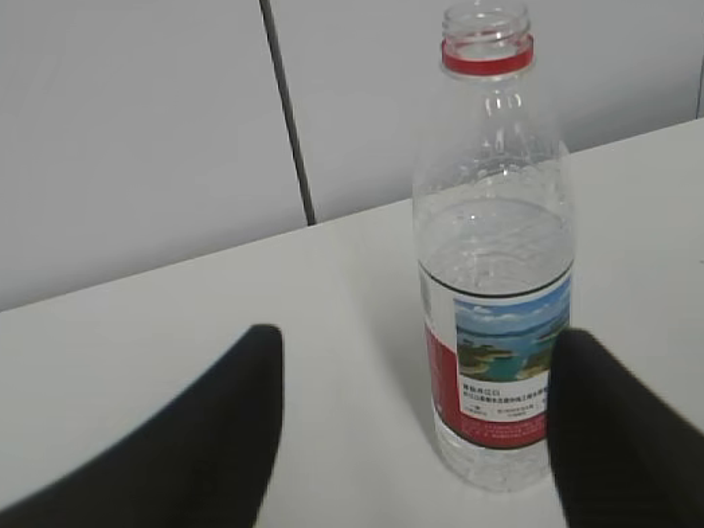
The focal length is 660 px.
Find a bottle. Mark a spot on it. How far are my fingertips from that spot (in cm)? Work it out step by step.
Where the fingertips would meet: at (422, 357), depth ≈ 12.0 cm
Bottle: at (492, 204), depth ≈ 24.2 cm
Ahead = object depth - fingertip depth = 24.2 - 12.0 = 12.2 cm
Right of the fingertips ≈ 2.8 cm
Down from the fingertips ≈ -2.4 cm
Distance = √(ahead² + right² + down²) = √(12.2² + 2.8² + (-2.4)²) = 12.7 cm
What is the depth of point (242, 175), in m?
0.51
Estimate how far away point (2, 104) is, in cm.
42.7
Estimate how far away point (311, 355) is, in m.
0.40
